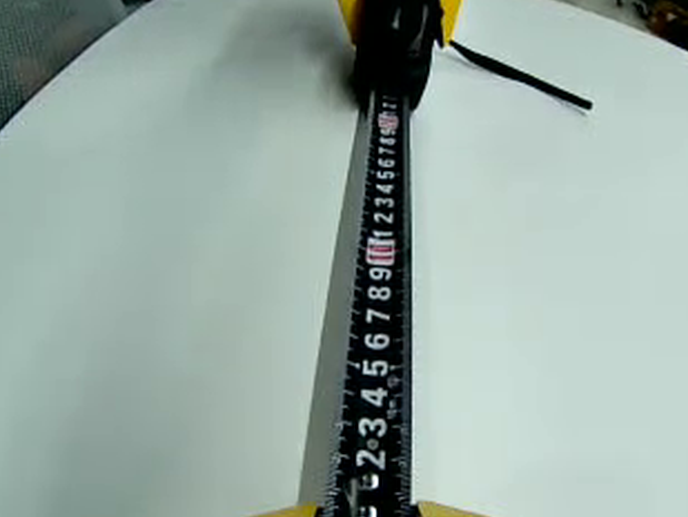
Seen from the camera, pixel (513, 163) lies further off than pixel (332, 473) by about 13.6 centimetres.
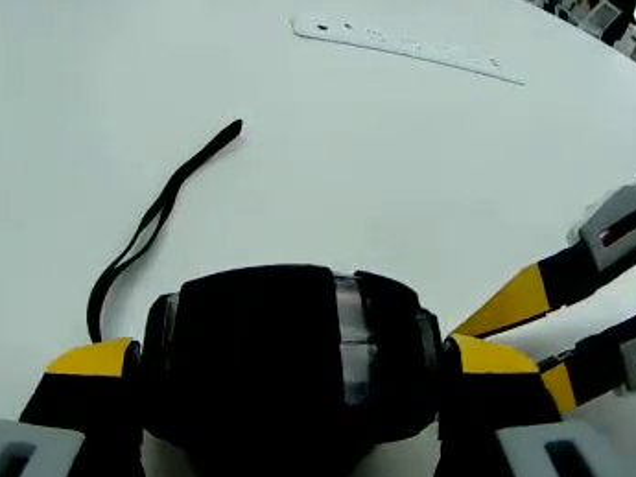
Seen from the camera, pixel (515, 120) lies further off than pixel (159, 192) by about 15.0 centimetres.
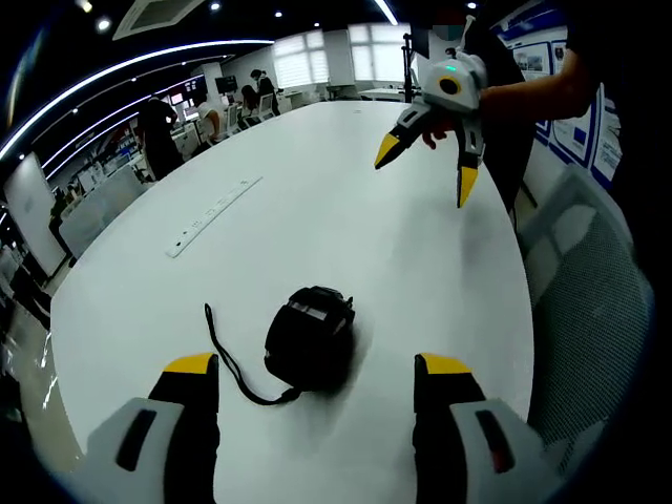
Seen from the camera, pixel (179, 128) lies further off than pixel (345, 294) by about 235.1 centimetres.
